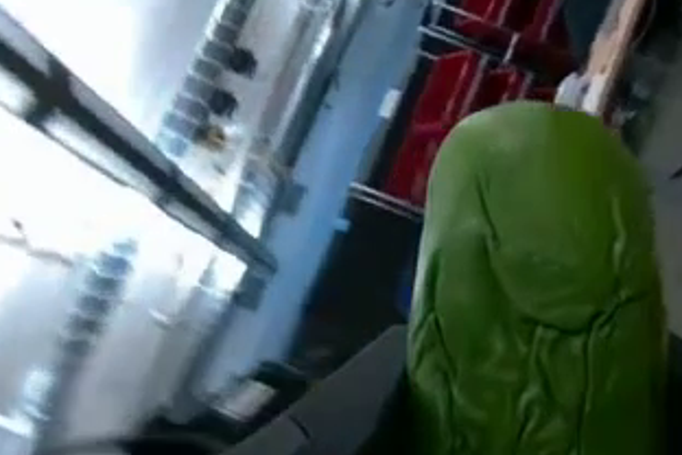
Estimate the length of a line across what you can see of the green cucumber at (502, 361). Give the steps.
Physical size ≈ 3.0 cm
Edge pixels: (407, 364), (665, 357)
Size in pixels = √((665 - 407)² + (364 - 357)²) = 258 px
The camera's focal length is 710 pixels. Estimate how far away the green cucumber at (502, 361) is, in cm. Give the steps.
Distance from the camera = focal length × physical size / size in pixels = 710 × 3.0 / 258 = 8.3 cm
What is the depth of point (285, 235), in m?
4.834
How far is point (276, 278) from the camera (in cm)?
479.3
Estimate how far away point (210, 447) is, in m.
0.415
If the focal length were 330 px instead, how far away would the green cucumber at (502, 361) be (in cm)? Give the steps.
Distance from the camera = focal length × physical size / size in pixels = 330 × 3.0 / 258 = 3.8 cm
